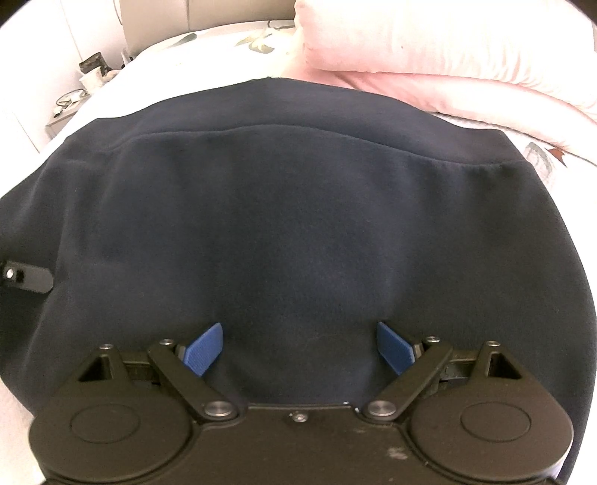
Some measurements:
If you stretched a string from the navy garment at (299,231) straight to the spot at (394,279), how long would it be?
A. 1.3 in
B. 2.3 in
B
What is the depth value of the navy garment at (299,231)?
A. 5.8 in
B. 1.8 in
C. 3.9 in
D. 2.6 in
A
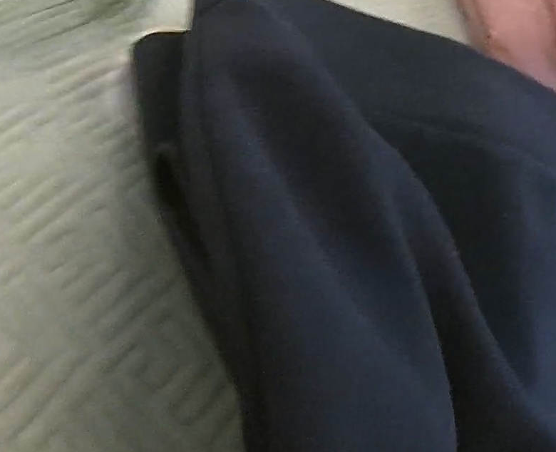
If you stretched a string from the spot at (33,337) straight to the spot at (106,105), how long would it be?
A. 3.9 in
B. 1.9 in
A
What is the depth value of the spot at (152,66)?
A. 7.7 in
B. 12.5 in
A
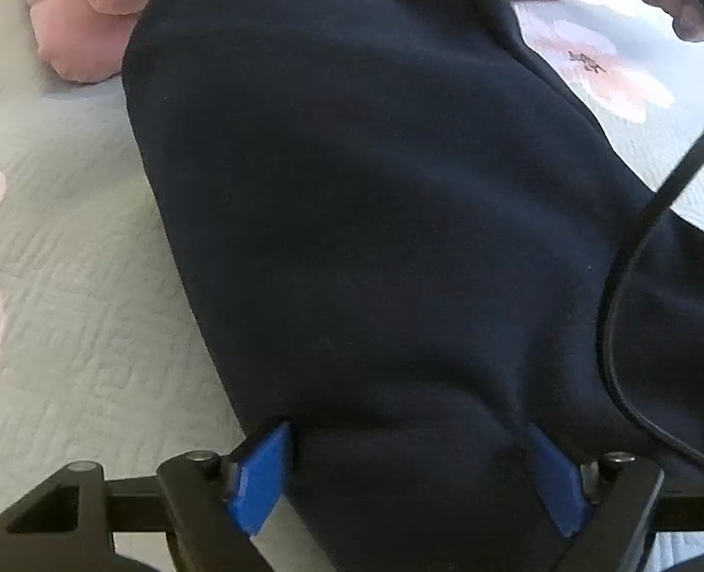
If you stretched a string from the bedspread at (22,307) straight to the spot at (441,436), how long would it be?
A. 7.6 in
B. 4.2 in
A
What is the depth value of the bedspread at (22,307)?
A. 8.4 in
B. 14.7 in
A
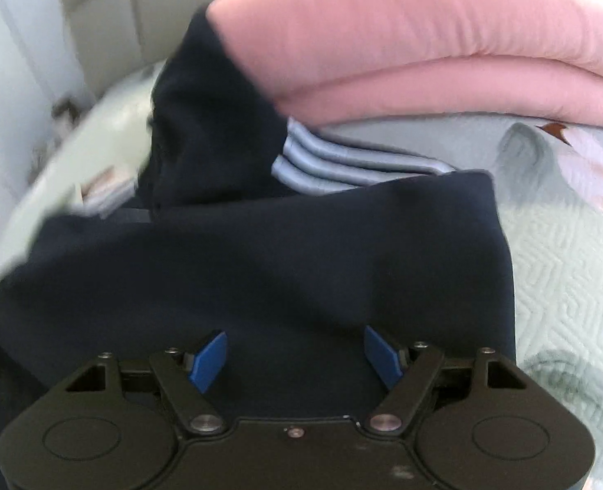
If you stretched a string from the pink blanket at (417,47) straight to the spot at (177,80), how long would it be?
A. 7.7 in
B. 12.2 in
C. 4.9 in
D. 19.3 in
A
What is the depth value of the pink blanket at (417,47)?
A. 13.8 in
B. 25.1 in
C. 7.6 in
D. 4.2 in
C
